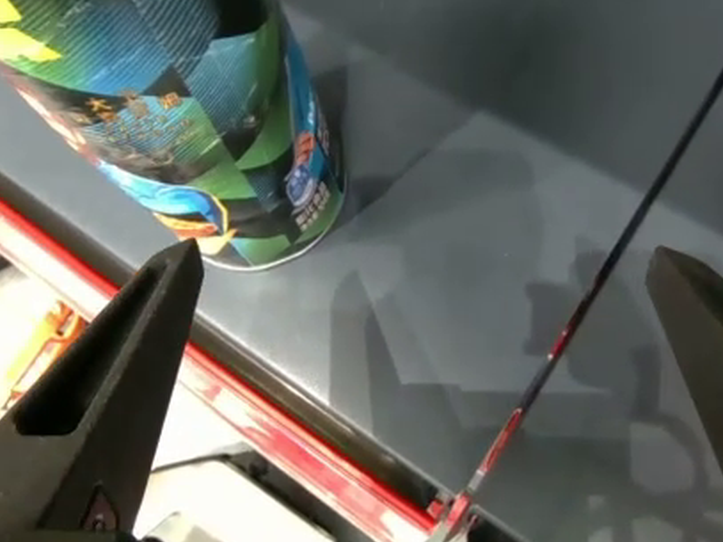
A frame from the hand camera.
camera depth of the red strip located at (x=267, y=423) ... 20.4 centimetres
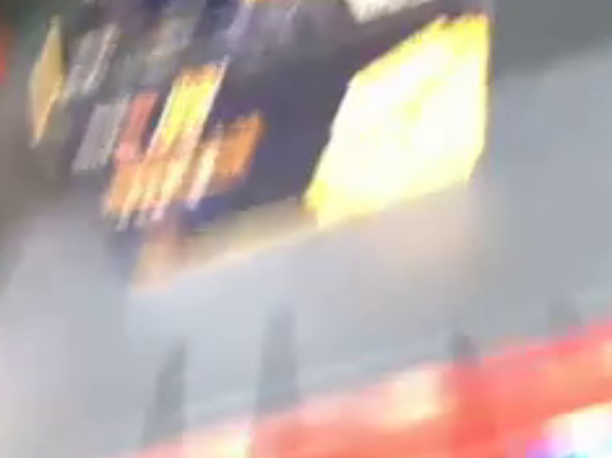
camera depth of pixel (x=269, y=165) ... 33.5 centimetres
